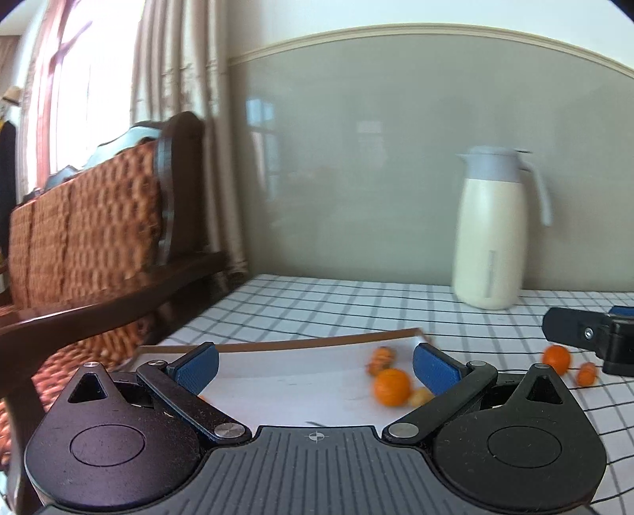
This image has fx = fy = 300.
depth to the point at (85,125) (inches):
36.8
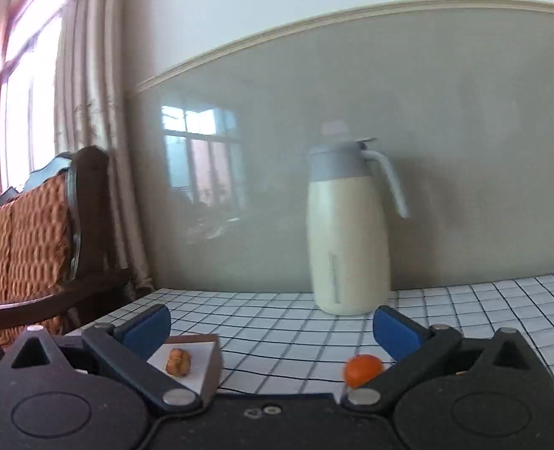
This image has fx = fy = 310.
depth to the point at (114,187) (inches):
29.7
